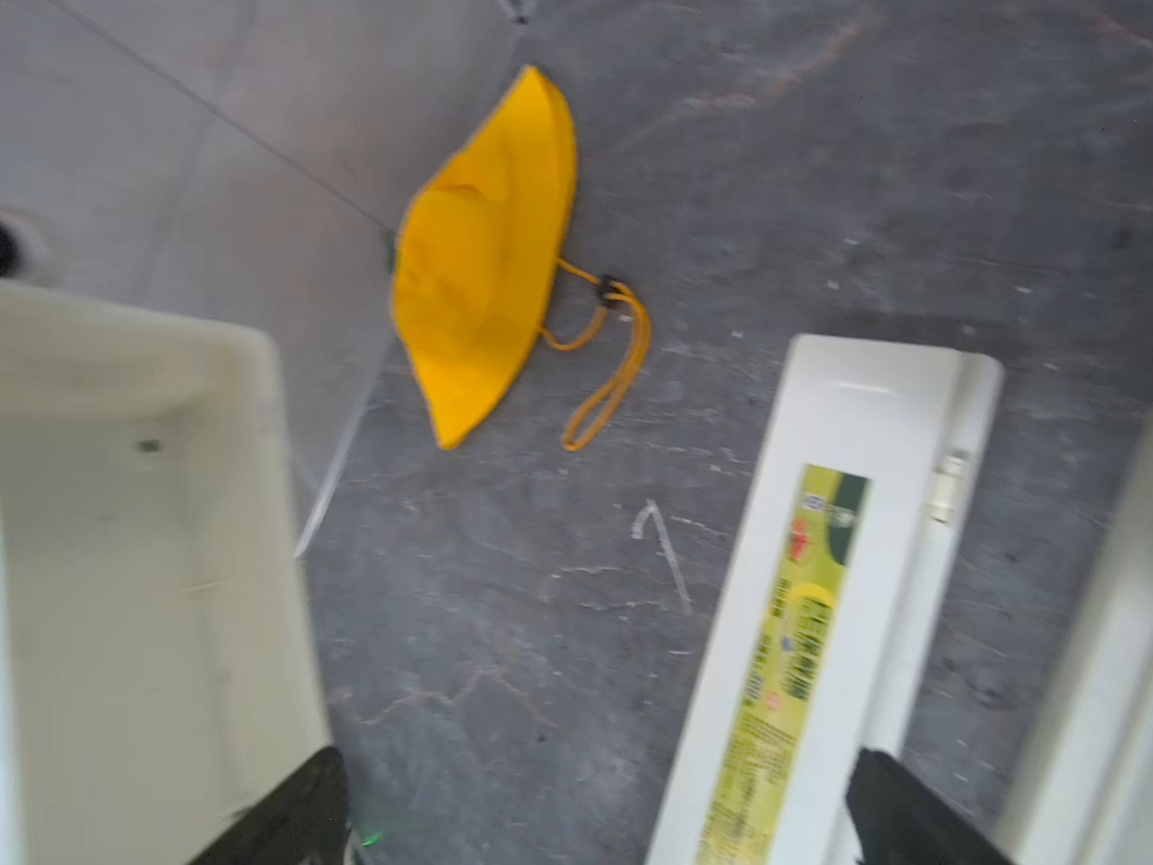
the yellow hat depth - 0.432 m
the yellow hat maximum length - 0.298 m
